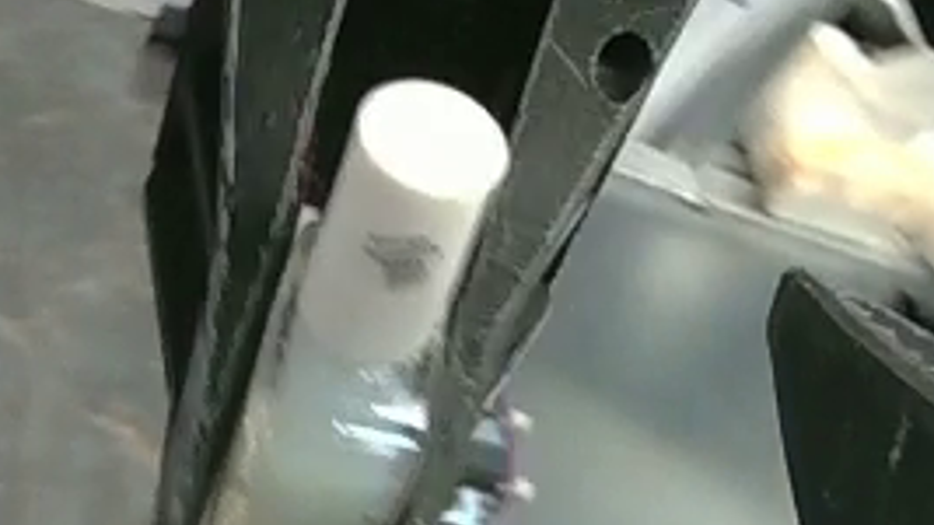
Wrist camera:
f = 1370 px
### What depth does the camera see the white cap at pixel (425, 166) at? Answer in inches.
5

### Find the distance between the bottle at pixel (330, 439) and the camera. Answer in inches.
6

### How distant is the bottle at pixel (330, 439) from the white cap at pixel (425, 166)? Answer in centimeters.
4

